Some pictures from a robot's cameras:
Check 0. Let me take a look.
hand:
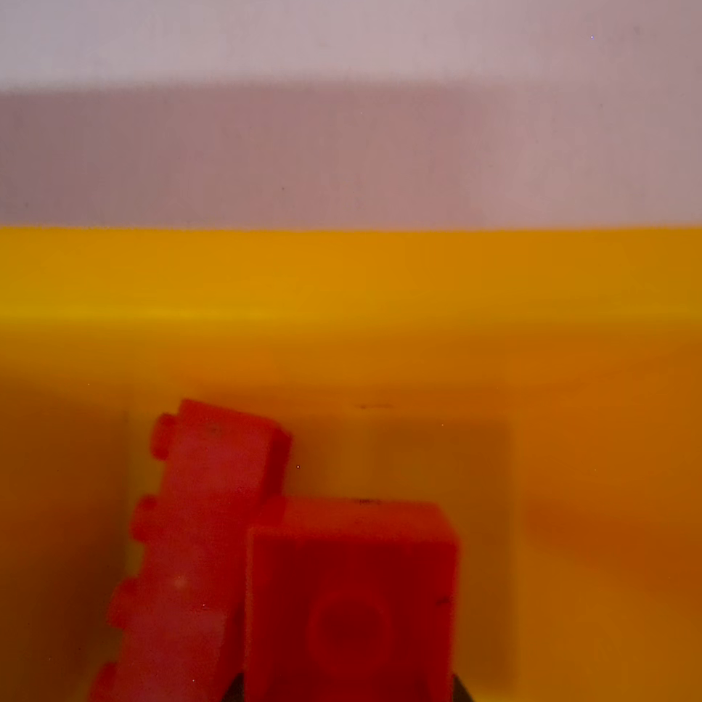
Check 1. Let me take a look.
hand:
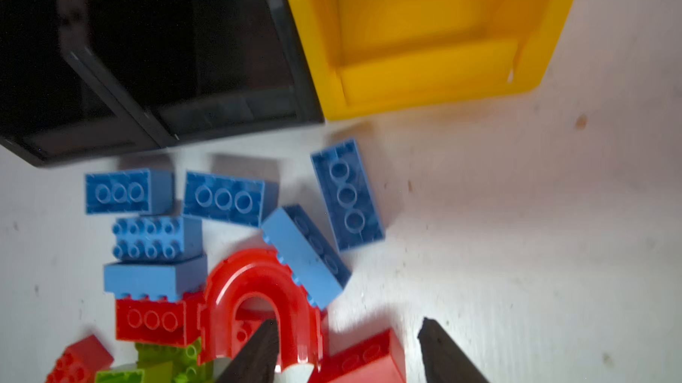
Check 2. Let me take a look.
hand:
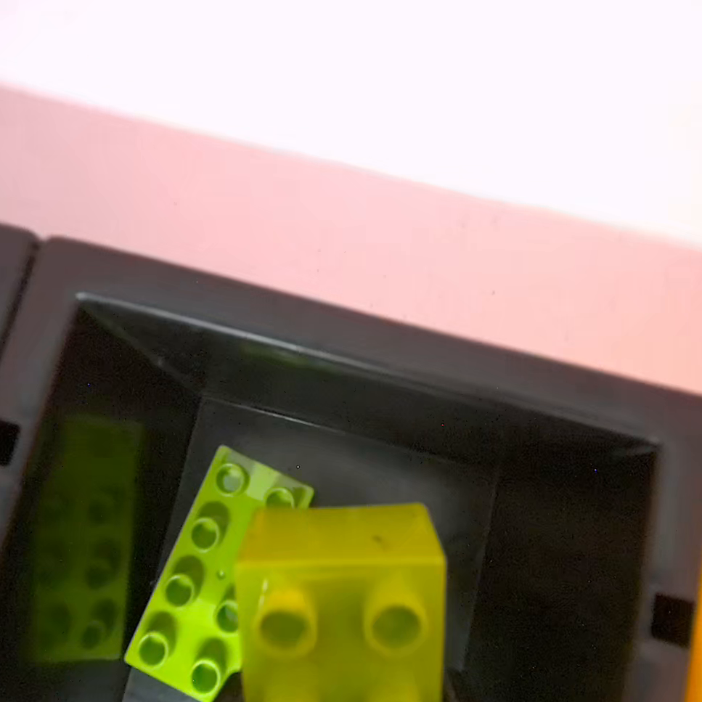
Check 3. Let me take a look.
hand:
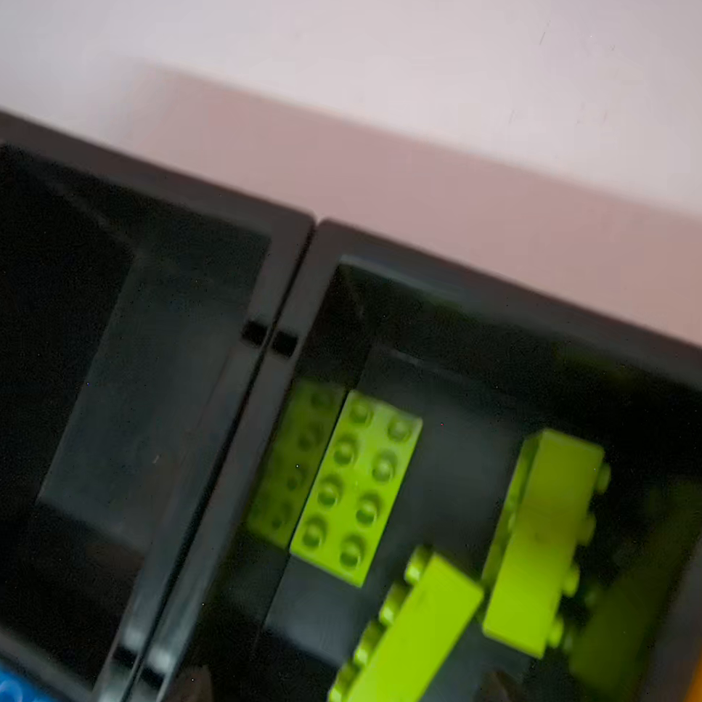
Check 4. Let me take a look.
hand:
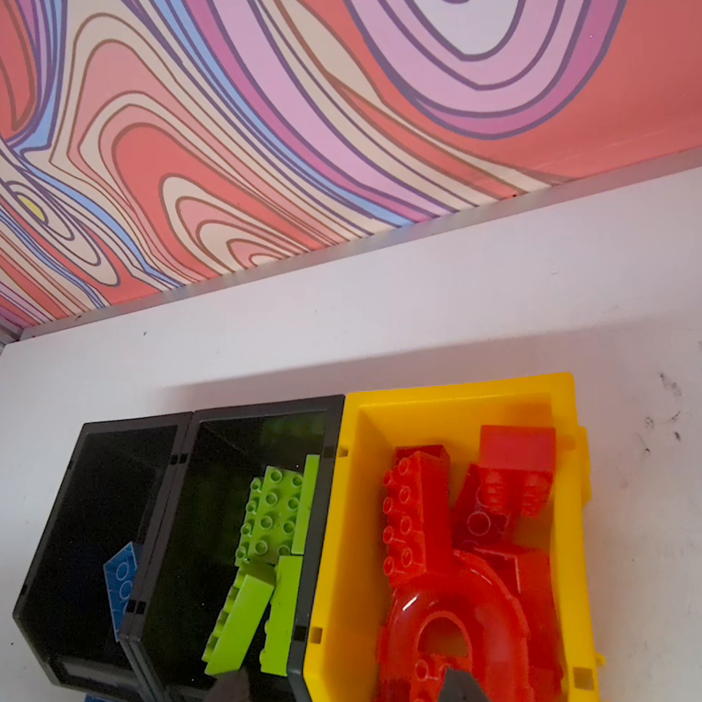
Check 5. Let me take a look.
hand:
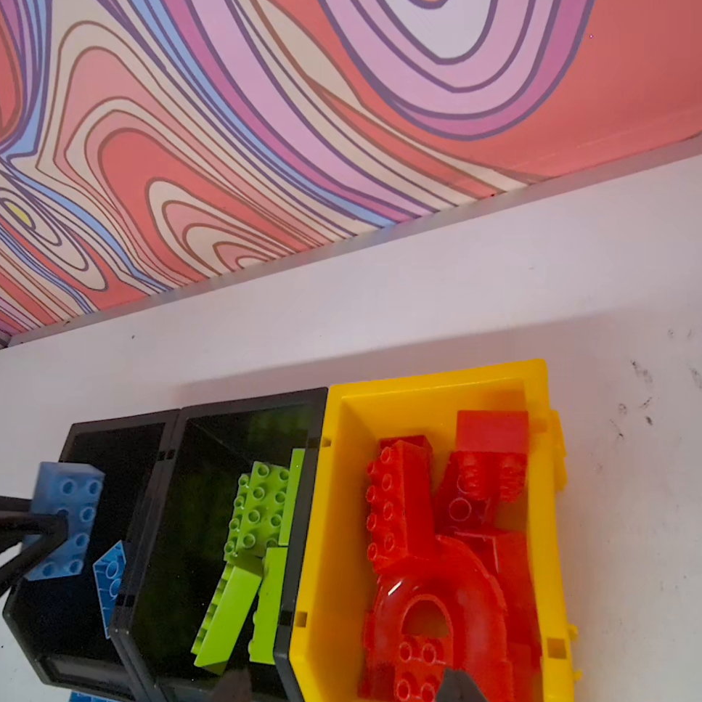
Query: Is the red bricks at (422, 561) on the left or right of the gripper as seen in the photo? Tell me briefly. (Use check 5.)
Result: The red bricks at (422, 561)? right.
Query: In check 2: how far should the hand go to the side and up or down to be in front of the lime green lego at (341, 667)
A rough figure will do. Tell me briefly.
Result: 0 cm to the right and 2 cm up.
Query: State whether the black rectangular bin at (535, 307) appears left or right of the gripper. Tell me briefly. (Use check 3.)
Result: Hmm, right.
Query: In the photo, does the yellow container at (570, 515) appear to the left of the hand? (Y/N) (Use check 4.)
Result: N
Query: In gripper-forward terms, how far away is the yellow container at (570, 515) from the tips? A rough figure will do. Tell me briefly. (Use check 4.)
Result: Close to 10 cm.
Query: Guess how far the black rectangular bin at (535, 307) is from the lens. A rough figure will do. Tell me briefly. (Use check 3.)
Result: The depth is 12 cm.
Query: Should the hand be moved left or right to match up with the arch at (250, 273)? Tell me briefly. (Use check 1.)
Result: The answer is left.
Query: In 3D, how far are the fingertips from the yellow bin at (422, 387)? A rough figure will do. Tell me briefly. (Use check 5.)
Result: I'd put it at 19 cm.
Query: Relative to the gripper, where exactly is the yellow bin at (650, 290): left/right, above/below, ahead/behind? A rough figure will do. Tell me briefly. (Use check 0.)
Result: Looks like 3 cm to the right, 8 cm up and 1 cm back.
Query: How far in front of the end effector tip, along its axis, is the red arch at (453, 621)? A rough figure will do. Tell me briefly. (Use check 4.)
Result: 11 cm more.
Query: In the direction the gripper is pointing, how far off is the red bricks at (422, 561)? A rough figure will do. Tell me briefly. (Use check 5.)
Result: Estimated 13 cm.
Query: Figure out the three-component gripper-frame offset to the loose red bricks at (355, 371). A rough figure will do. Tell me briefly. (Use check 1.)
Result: Head 1 cm to the right, 7 cm down and 3 cm forward.
